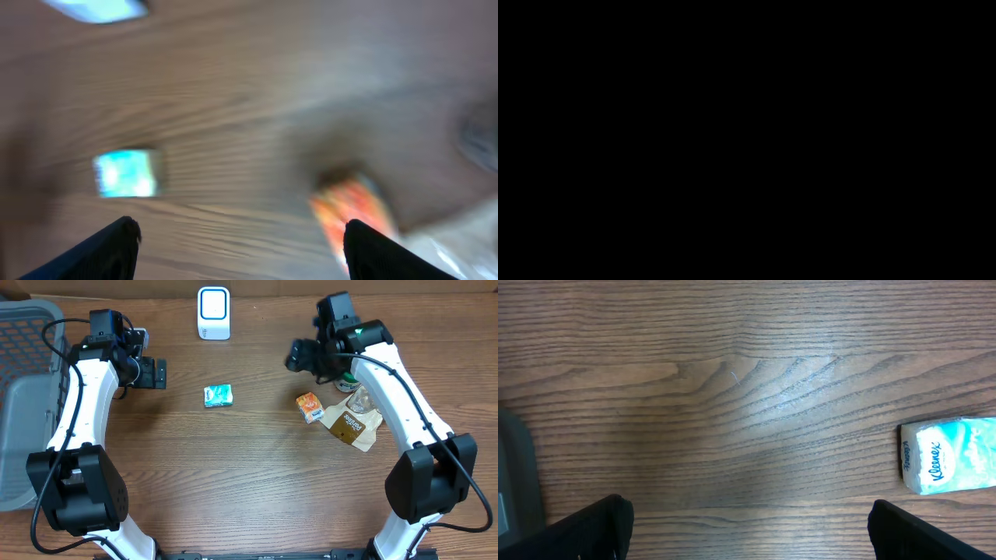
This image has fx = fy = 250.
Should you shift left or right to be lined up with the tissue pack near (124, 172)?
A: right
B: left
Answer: B
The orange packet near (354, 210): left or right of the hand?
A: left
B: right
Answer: B
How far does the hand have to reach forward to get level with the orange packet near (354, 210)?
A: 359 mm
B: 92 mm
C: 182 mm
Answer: B
